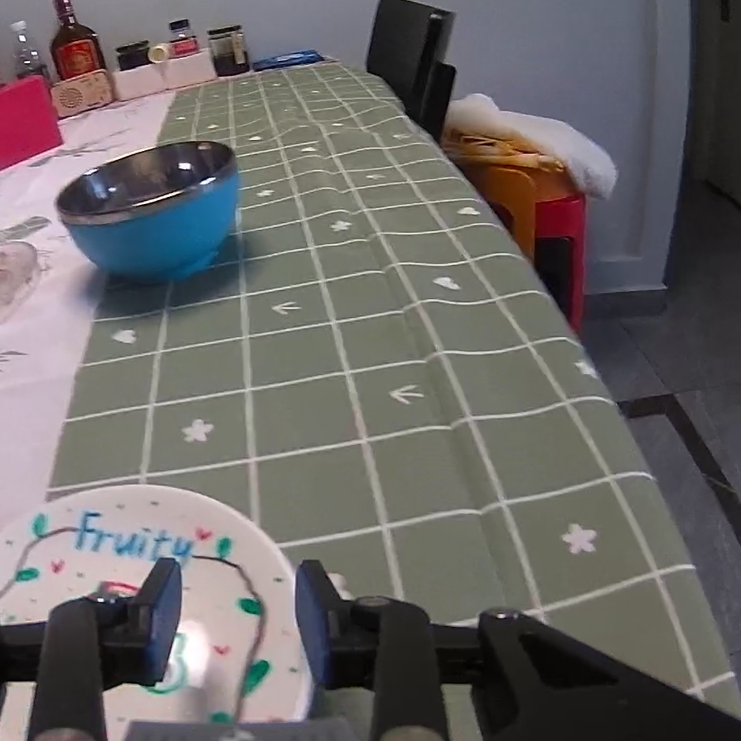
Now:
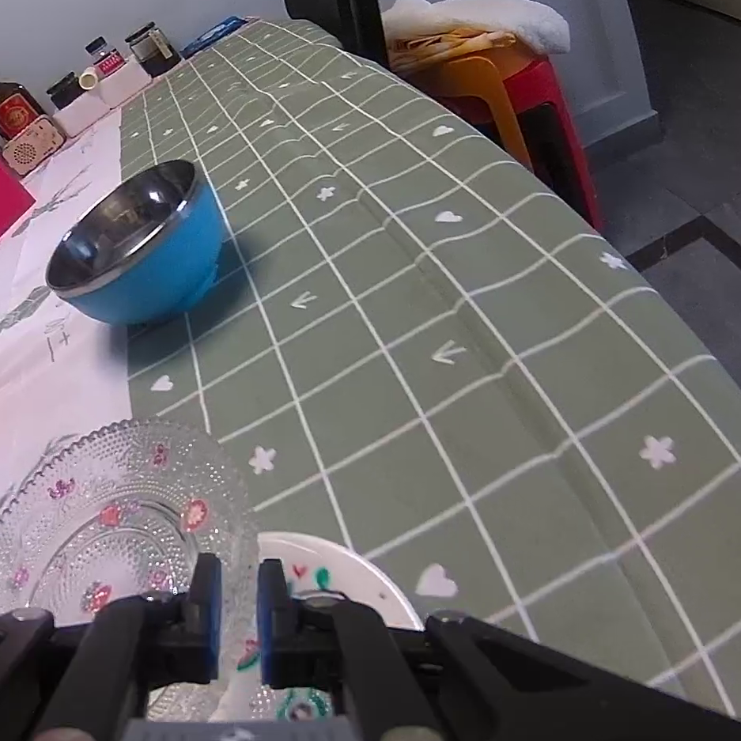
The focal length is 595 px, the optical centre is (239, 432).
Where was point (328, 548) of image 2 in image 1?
[240, 522]
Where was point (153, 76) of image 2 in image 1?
[218, 74]
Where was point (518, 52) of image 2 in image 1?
[560, 182]
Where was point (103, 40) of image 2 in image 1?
[188, 24]
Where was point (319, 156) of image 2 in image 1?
[346, 194]
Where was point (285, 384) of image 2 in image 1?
[242, 373]
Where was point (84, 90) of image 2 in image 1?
[150, 62]
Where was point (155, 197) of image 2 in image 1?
[184, 167]
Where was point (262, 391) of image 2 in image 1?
[217, 372]
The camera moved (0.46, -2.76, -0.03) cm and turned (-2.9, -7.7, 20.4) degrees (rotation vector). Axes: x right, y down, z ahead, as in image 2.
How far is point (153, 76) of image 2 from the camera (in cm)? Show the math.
Same point in image 1: (218, 74)
Lens distortion: too large to triangulate
Depth by eye ≈ 94.8 cm
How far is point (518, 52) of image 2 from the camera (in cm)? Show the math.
Same point in image 1: (560, 182)
Lens distortion: too large to triangulate
Depth by eye ≈ 74.8 cm
